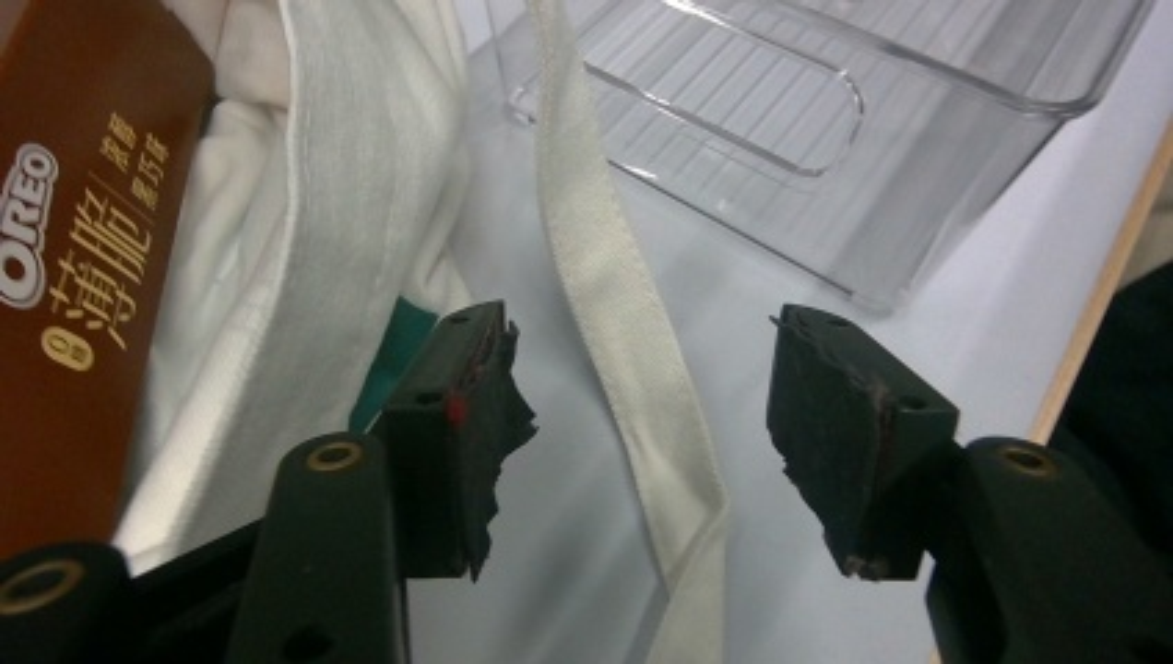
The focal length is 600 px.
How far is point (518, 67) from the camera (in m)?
0.228
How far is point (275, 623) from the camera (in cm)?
5.0
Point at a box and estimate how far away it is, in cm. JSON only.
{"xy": [84, 250], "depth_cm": 14.4}
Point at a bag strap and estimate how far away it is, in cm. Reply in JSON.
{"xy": [610, 278], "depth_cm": 15.9}
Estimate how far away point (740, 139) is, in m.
0.210
